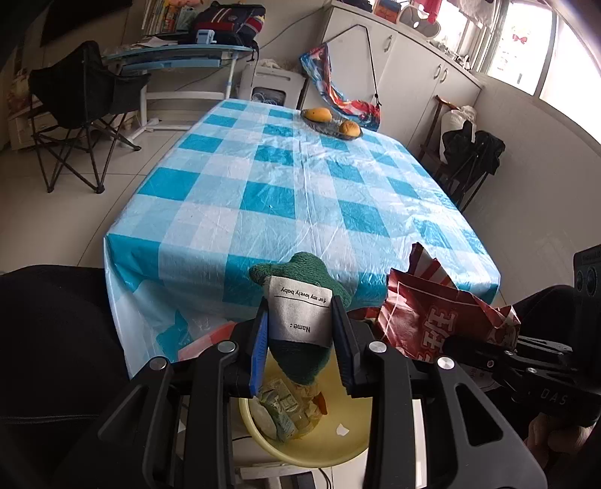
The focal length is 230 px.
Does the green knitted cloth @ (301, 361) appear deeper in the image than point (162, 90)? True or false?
false
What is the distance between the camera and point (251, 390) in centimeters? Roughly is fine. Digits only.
6
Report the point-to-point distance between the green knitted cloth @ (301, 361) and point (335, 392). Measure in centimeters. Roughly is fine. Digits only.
42
